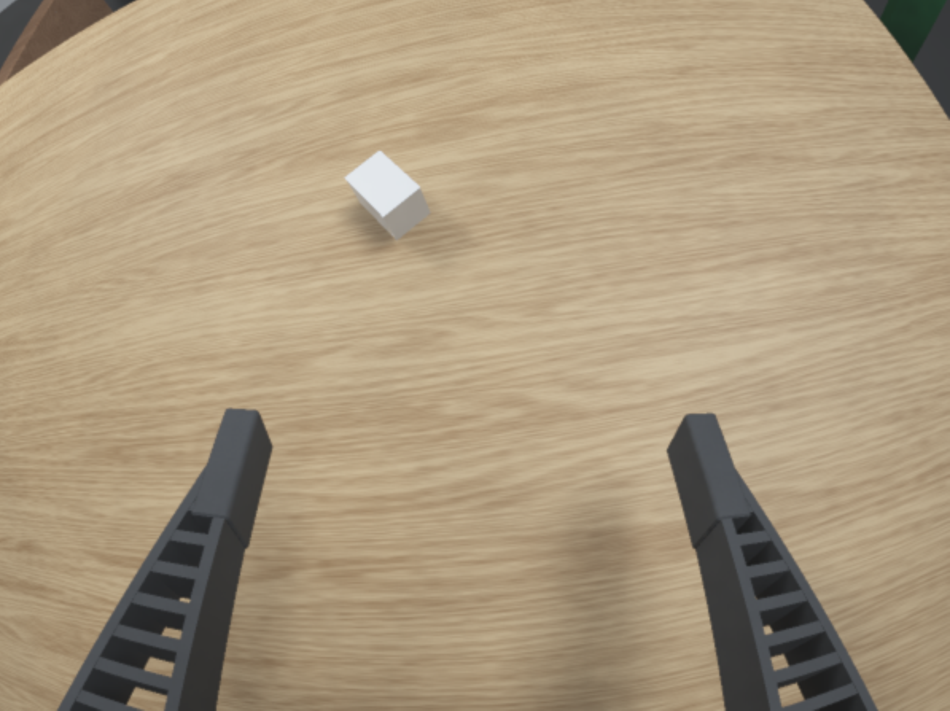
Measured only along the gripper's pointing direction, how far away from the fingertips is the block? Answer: roughly 4 inches
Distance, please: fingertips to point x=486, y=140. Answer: roughly 6 inches
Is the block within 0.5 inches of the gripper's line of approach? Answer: no
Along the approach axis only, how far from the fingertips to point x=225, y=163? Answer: roughly 7 inches
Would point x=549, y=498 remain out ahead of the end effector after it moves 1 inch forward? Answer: no
